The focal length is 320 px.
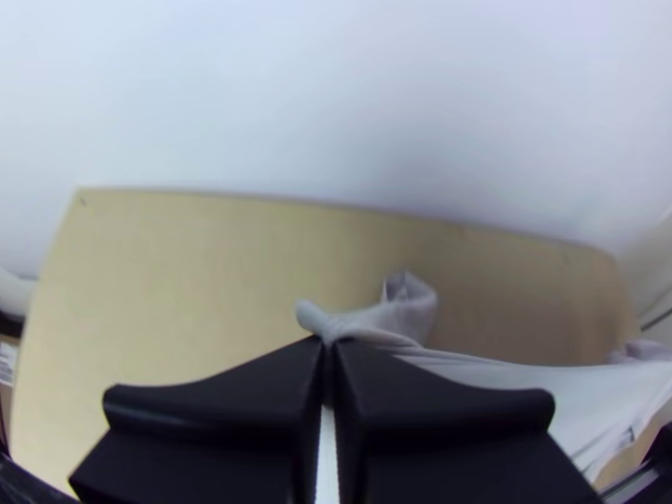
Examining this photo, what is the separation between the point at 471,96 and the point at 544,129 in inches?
5.63

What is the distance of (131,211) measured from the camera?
36.1cm

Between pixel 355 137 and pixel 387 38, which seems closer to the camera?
pixel 387 38

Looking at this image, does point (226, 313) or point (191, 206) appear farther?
point (191, 206)

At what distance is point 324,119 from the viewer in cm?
34.4

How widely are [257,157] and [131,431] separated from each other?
37.9cm

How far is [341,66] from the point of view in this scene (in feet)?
0.946

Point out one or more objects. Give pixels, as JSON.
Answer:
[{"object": "t-shirt", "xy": [499, 373]}]

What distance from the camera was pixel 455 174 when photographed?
0.438 meters

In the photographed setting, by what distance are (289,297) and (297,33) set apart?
0.281 m

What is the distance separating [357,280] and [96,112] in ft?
1.263

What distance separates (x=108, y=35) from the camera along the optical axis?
0.201m

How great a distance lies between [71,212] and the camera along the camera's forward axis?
332 mm

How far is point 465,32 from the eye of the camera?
0.833 feet

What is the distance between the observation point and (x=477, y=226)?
527mm

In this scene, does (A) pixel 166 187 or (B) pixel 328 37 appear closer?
(B) pixel 328 37

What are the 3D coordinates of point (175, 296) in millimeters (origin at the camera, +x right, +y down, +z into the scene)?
(-178, 49, 323)

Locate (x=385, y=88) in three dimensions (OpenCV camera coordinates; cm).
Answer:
(5.5, -17.8, 31.5)
